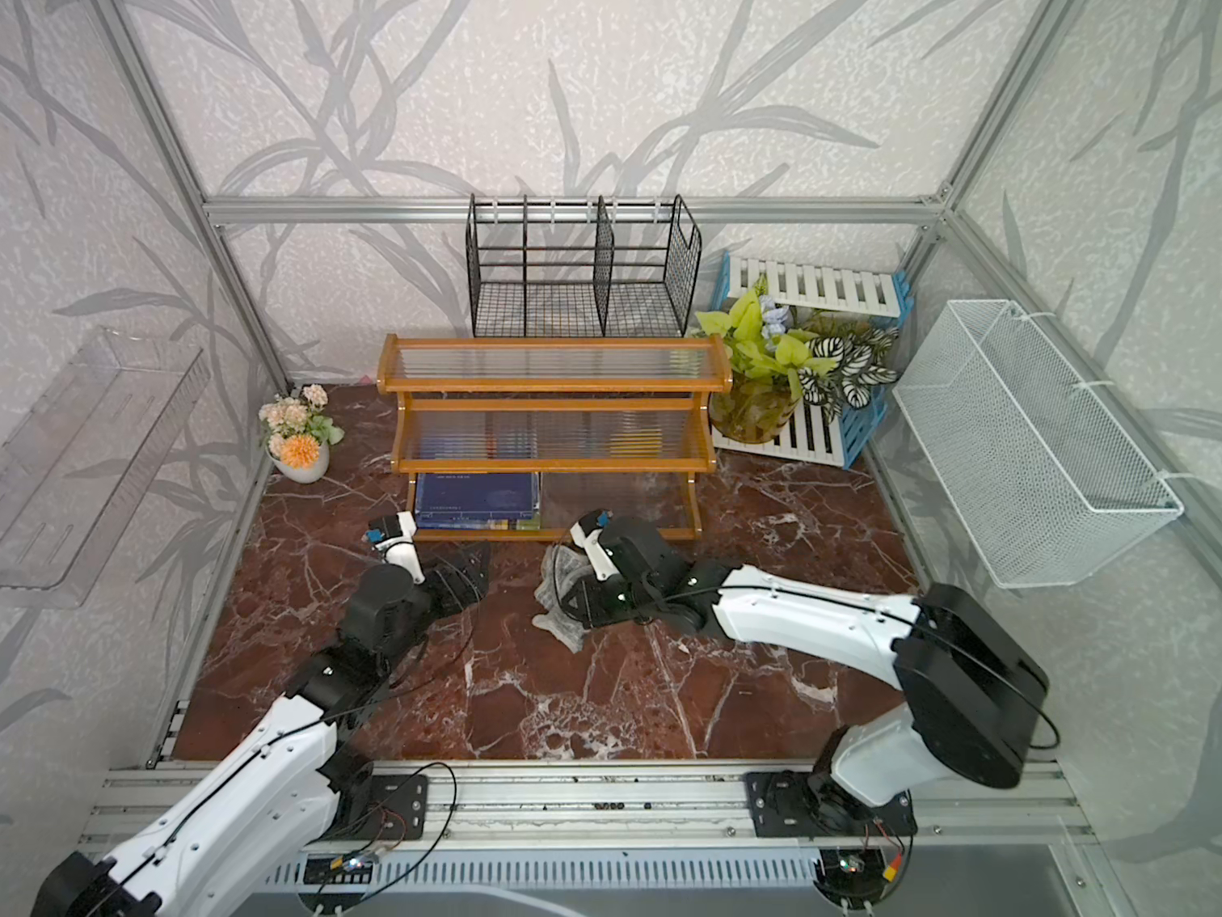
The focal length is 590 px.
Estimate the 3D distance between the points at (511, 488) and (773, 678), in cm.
49.0
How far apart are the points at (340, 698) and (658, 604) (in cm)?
33.8
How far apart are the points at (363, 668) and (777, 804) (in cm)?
54.2
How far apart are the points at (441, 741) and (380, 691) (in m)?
0.260
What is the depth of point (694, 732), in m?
0.811
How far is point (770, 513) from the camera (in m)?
1.038
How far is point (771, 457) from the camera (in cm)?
111.1
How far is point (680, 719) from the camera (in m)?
0.823
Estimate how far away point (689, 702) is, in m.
0.835
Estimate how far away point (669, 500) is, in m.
1.049
